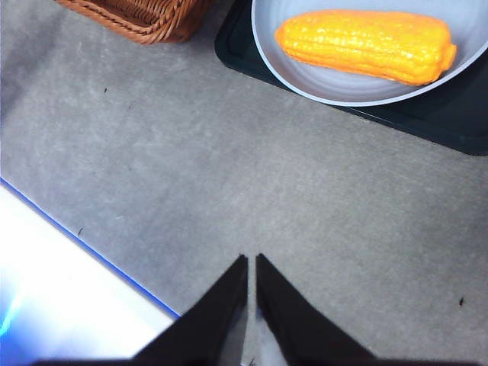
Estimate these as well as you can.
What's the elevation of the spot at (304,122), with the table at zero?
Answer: 0.0 cm
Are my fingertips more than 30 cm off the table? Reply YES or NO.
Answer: NO
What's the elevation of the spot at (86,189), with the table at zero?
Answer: 0.0 cm
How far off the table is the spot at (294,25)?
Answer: 4.4 cm
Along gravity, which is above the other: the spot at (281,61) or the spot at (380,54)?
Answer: the spot at (380,54)
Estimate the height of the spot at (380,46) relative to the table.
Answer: 4.9 cm
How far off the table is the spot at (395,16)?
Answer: 4.8 cm
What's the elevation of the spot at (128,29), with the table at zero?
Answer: 5.8 cm
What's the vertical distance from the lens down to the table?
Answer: 28.3 cm
